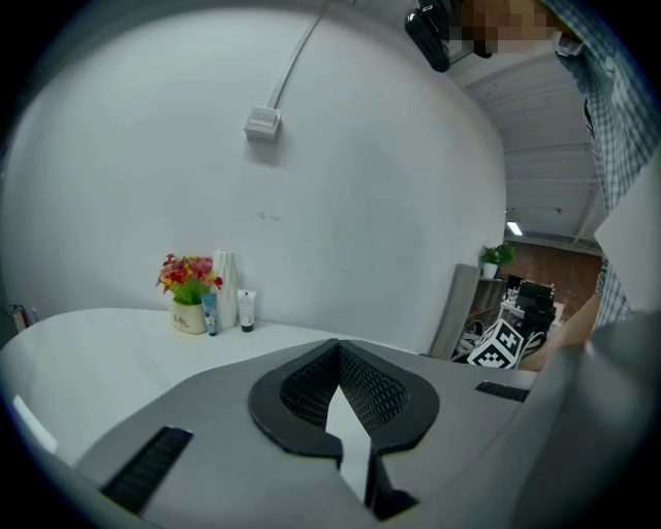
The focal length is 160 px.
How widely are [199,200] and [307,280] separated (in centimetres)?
39.3

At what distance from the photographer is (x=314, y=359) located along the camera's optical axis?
8.1 centimetres

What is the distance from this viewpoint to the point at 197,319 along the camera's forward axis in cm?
30.2

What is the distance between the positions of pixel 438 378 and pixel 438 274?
808 mm

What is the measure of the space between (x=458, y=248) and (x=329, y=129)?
0.851 m

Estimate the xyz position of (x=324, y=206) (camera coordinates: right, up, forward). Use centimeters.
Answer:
(-2.8, 17.8, 45.6)

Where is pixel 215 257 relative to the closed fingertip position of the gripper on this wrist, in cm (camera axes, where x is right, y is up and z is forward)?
(-29.7, 7.0, 21.7)

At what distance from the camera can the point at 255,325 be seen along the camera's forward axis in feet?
1.357

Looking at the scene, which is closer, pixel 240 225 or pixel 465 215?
pixel 240 225

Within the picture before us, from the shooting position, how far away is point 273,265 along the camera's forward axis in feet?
1.444

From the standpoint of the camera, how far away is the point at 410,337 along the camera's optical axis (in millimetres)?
731

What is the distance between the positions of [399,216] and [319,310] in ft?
1.484

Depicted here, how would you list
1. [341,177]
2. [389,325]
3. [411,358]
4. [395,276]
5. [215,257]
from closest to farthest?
[411,358], [215,257], [341,177], [395,276], [389,325]

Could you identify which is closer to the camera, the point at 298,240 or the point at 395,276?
the point at 298,240

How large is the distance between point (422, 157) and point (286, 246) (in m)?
0.671

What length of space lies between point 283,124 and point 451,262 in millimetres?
968

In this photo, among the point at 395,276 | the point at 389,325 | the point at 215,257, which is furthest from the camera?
the point at 389,325

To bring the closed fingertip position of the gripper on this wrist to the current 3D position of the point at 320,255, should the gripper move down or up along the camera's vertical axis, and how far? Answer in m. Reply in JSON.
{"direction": "up", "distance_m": 0.081}

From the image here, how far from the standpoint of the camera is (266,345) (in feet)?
1.139

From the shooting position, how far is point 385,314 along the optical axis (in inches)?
24.73

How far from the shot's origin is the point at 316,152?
0.412m

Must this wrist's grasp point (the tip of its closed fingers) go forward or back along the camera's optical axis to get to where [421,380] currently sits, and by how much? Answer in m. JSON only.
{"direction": "back", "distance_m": 0.054}

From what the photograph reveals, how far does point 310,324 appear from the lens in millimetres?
517

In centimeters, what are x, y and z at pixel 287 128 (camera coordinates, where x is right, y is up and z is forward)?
(-13.8, 40.5, 36.7)

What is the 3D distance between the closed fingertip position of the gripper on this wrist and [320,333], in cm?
37.6

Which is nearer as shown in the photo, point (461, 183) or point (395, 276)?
point (395, 276)

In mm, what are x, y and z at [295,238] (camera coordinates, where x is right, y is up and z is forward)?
(-112, 78, 448)
